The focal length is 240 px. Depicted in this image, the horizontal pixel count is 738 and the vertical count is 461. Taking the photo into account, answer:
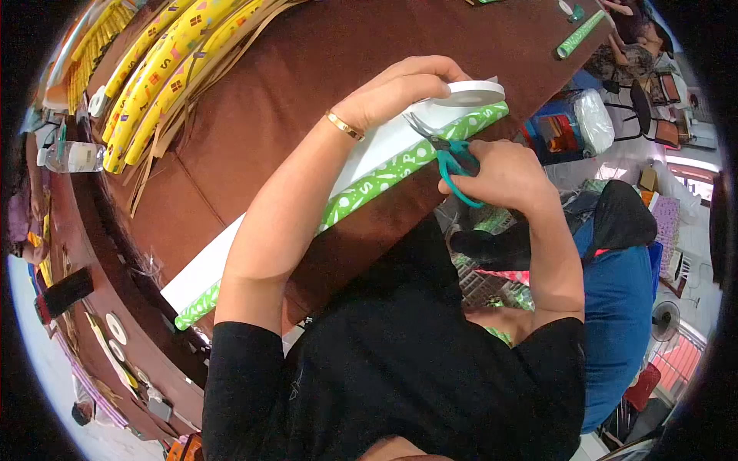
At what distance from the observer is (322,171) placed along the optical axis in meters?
0.216

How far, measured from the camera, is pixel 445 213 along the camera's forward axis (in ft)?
3.672

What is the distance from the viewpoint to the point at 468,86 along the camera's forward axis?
6.82 inches

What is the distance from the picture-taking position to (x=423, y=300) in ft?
1.283

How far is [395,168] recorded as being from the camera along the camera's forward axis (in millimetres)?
287

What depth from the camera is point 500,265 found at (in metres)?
1.165

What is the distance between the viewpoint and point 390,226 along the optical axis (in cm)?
33.1

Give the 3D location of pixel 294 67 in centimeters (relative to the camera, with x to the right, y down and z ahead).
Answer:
(-11.0, -24.0, 27.6)

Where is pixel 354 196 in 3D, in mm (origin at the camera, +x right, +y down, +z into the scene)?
(-17, -41, 290)

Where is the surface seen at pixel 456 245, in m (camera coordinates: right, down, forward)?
(0.442, 0.078, 1.137)

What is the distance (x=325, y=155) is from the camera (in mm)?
208

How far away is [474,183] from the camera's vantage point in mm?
239
